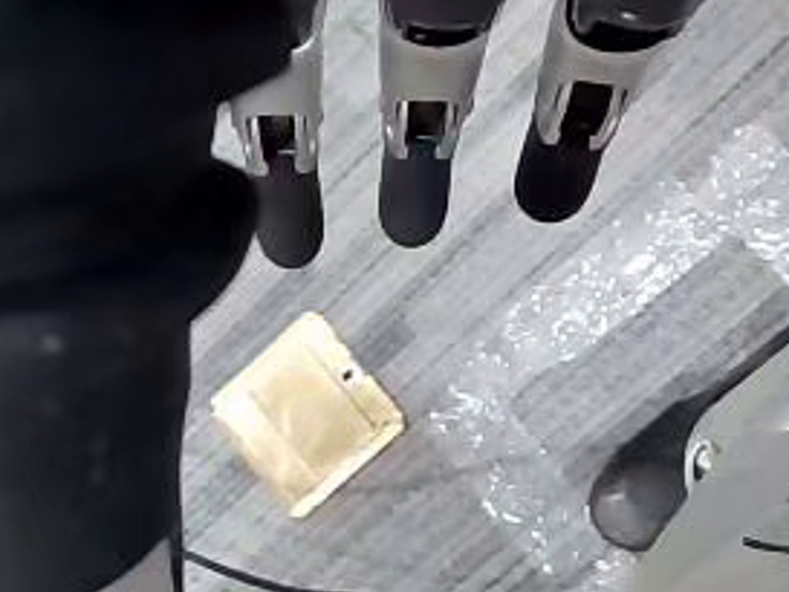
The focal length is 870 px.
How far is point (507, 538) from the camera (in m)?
0.56
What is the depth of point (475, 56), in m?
0.15
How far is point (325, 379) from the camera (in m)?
0.59
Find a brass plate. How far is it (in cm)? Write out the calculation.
Pixel: (307, 414)
Edge pixels: (256, 359), (353, 470)
Apparent span = √((353 − 256)² + (470 − 359)²) = 147 px
Actual span ≈ 10.2 cm
Distance = focal length × actual span / apparent span = 870 × 10.2 / 147 = 60.4 cm
